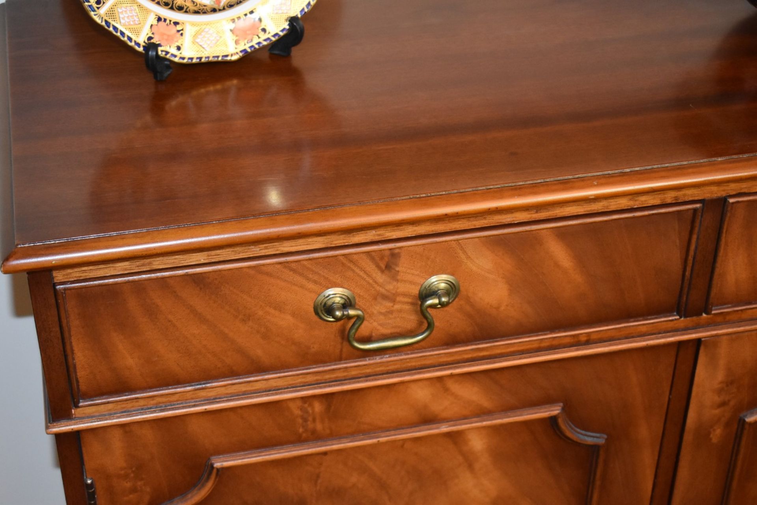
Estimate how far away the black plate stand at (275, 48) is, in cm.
152.9
